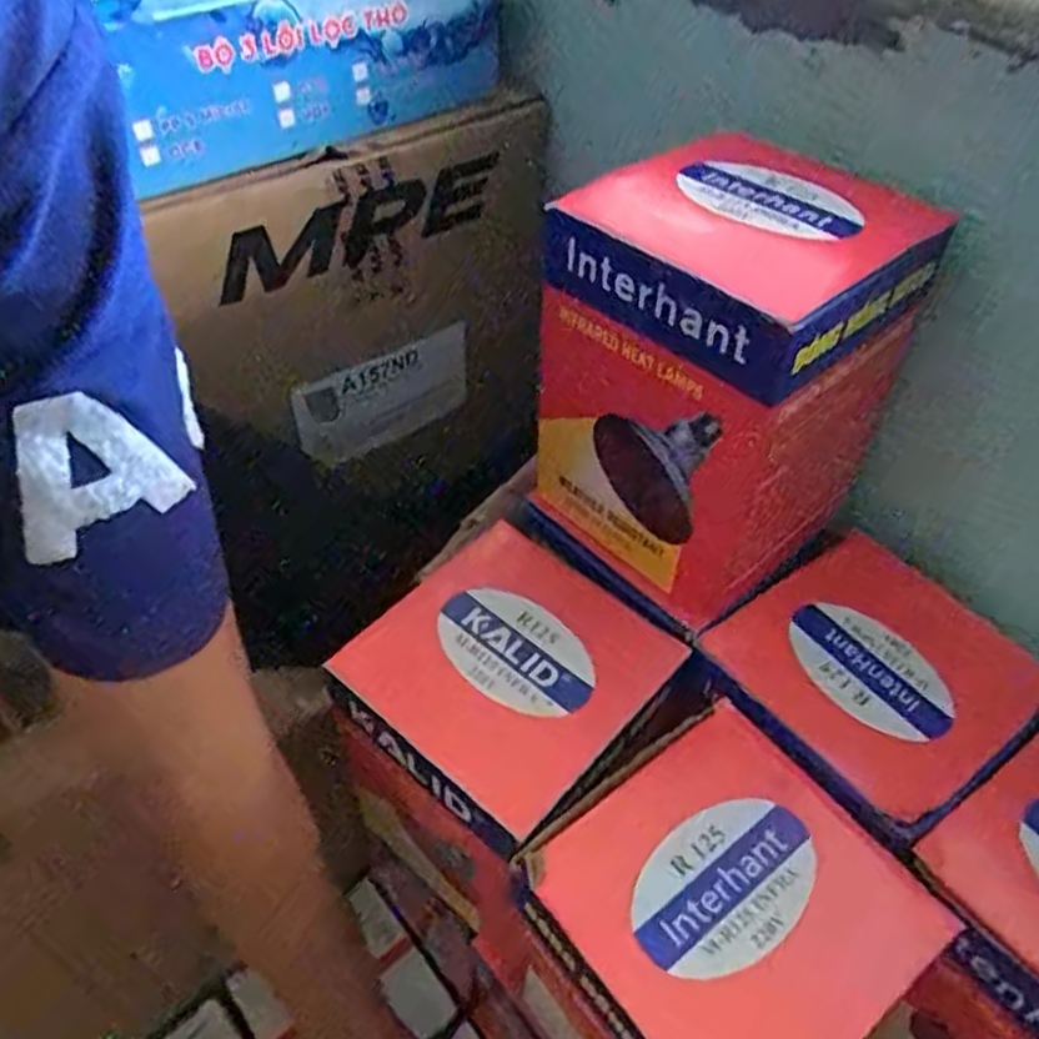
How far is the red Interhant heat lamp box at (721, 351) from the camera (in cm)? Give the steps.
Edges: (846, 170), (668, 614)
True size: about 22.1 cm
Size in the image = sqrt((846 - 668)^2 + (614 - 170)^2) = 478 px
Focal length: about 860 px
Distance = focal length * true size / size in the image = 860 * 22.1 / 478 = 39.8 cm
